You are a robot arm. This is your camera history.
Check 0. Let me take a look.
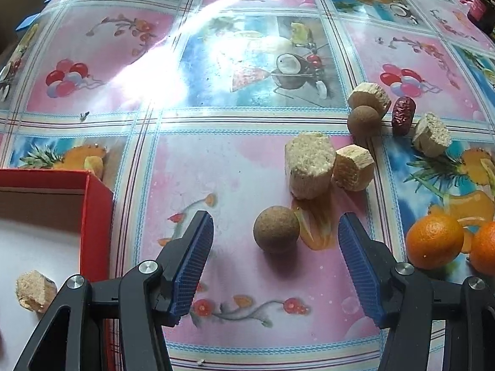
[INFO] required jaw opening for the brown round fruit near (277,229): 2.2 cm
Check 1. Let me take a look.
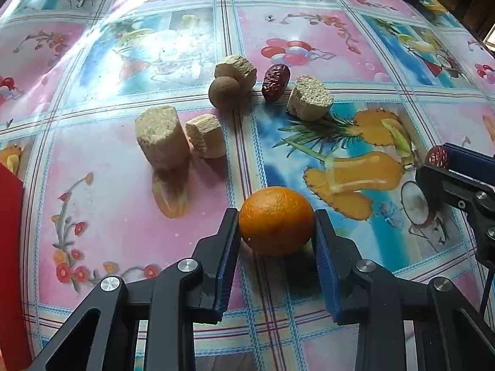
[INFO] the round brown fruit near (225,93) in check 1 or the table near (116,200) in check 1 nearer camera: The table
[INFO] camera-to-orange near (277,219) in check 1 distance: 10.3 cm
